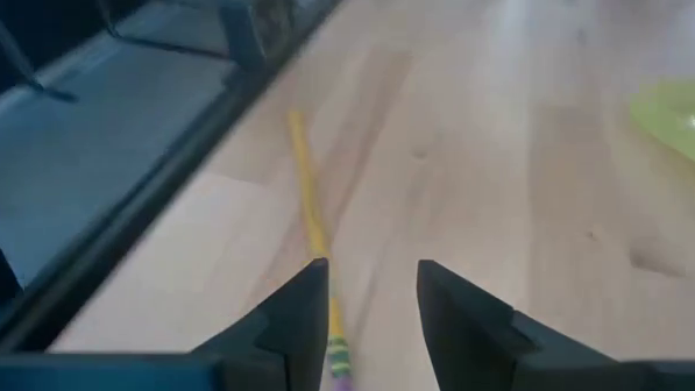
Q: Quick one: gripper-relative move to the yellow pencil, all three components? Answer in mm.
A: Left by 11 mm / down by 50 mm / forward by 20 mm.
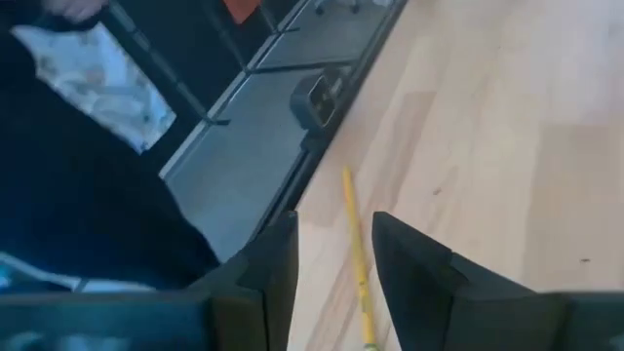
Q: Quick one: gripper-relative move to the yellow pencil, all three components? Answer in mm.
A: Right by 25 mm / down by 87 mm / forward by 109 mm.
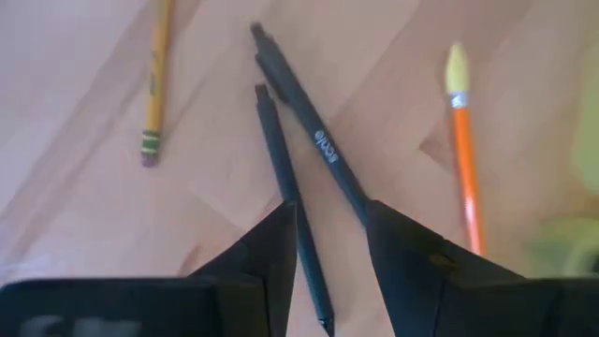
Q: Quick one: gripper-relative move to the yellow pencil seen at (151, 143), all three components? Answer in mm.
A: Left by 89 mm / up by 12 mm / forward by 58 mm.
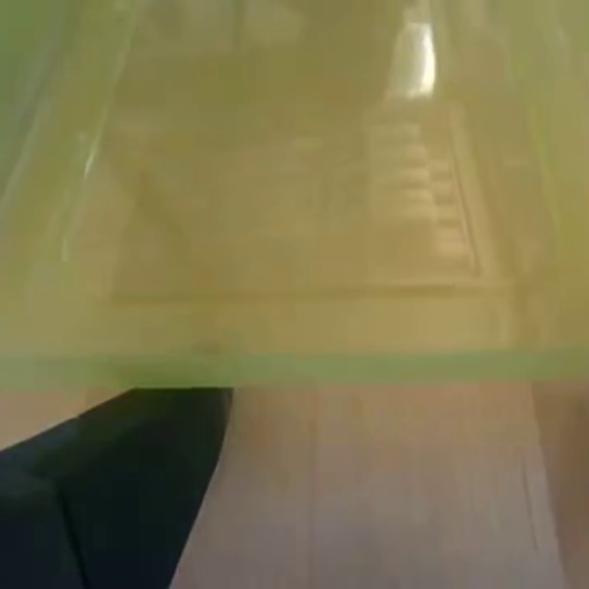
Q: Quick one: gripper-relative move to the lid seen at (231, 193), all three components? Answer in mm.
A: Left by 47 mm / up by 33 mm / forward by 37 mm.
